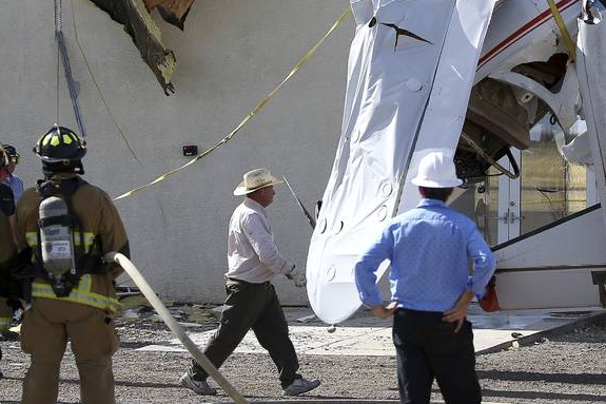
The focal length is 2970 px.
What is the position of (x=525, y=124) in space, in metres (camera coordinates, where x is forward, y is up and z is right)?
(25.32, 0.66, 1.90)

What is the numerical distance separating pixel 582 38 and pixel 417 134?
7.68ft

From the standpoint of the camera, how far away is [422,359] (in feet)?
48.9

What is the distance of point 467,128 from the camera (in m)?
25.2

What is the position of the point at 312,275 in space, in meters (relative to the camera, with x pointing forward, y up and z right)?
(20.74, -0.51, 0.07)

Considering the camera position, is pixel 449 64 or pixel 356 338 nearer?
pixel 449 64

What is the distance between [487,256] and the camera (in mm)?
14916

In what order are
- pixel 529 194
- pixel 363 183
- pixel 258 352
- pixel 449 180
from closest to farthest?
pixel 449 180 < pixel 363 183 < pixel 258 352 < pixel 529 194

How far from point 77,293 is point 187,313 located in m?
16.6

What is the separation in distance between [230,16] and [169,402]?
13741 millimetres

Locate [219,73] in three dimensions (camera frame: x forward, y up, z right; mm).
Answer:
(35526, 1536, -995)

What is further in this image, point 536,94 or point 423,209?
point 536,94

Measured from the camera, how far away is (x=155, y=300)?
666 inches

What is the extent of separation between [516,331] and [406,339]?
15393 millimetres

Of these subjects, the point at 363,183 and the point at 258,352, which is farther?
the point at 258,352

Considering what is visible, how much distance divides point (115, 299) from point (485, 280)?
10.5 feet

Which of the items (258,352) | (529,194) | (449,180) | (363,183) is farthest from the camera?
(529,194)

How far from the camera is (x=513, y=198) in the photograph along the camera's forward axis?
35.0 metres

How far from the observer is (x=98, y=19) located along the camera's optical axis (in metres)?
35.8

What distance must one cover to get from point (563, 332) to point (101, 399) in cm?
1434

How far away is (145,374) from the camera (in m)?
25.0

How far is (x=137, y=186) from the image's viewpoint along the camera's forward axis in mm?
35551

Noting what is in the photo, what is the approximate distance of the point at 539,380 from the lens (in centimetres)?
2483
